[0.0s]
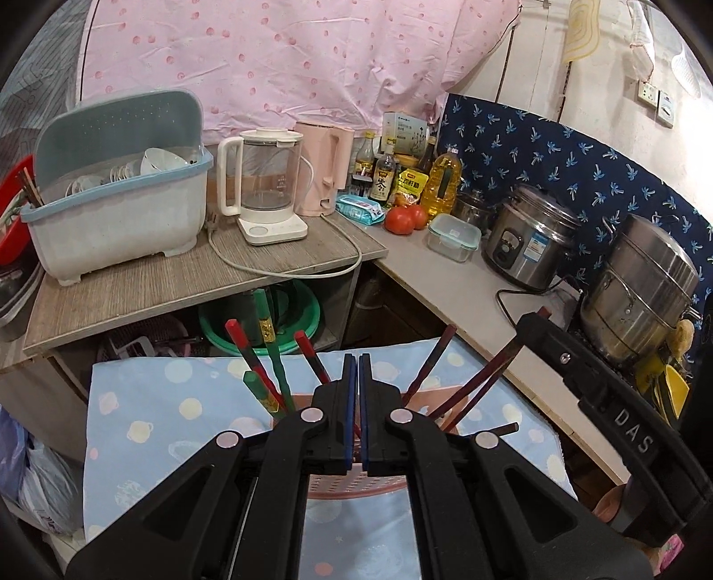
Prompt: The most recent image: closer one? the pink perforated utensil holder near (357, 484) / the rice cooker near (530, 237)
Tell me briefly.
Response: Looks like the pink perforated utensil holder.

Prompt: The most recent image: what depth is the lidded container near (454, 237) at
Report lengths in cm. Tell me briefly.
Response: About 69.2 centimeters from the camera.

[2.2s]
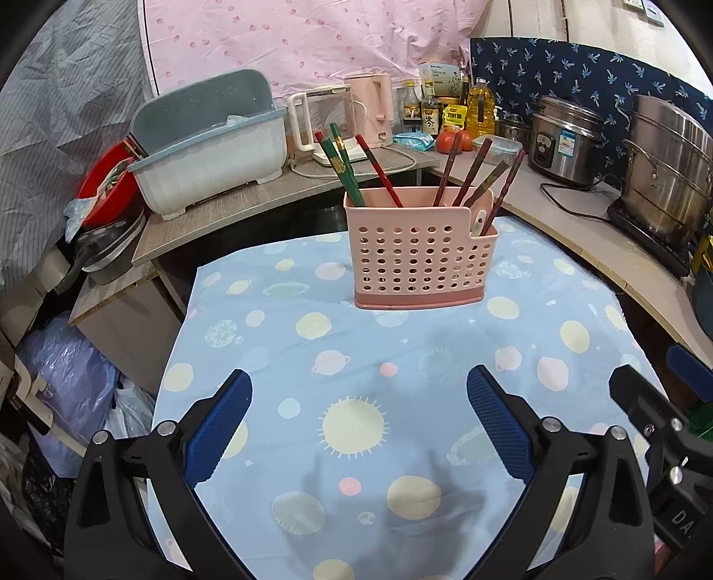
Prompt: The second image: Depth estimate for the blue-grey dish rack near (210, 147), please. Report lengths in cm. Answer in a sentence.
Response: It's about 48.7 centimeters away.

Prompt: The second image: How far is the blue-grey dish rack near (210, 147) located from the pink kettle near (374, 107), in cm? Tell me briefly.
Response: Looks like 48.6 centimeters.

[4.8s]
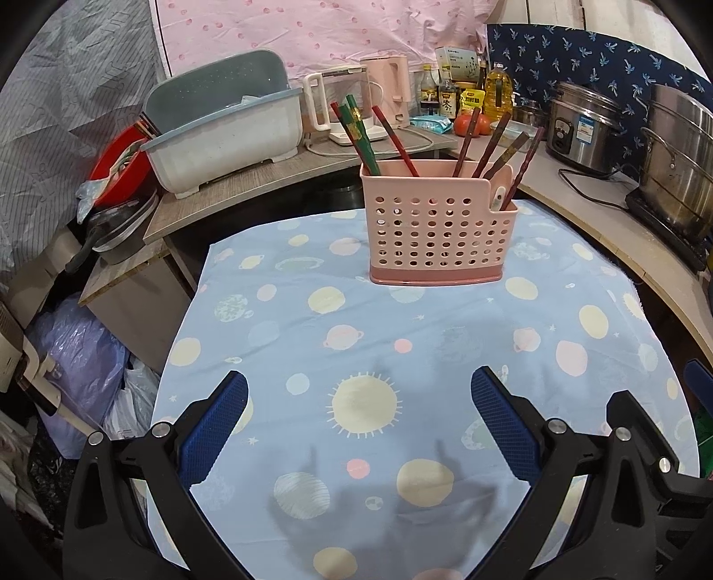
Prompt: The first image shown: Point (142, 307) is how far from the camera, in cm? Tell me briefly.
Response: Approximately 33.6 centimeters.

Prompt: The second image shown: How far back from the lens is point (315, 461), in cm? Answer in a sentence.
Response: The camera is 22.6 centimeters from point (315, 461).

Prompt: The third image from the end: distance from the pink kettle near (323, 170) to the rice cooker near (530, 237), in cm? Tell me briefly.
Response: Looks like 55.5 centimeters.

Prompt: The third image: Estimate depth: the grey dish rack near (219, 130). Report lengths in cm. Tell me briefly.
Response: 47.6 centimeters.

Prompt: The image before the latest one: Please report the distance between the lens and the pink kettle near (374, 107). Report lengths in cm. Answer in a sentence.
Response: It's roughly 69.0 centimeters from the lens.

